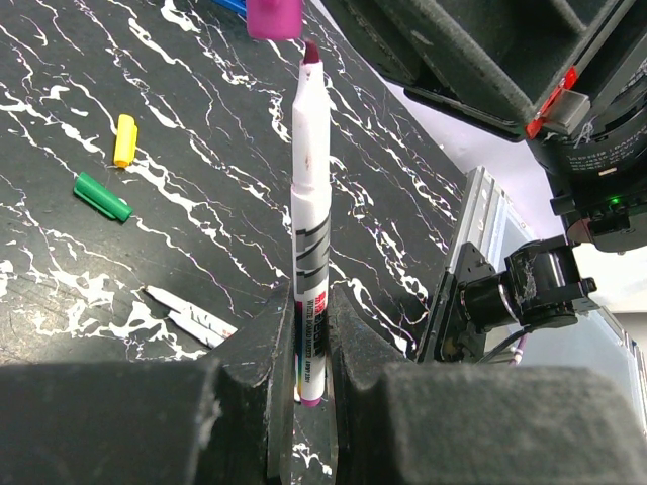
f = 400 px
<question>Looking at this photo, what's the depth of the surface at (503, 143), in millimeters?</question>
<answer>636</answer>
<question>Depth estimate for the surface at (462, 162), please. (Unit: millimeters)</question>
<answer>668</answer>
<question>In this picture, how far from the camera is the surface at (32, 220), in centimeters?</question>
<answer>25.1</answer>
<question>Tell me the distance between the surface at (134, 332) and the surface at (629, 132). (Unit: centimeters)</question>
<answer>29.1</answer>
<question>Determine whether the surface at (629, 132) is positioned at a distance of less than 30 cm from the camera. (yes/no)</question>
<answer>Yes</answer>
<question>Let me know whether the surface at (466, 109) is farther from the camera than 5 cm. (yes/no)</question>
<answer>Yes</answer>
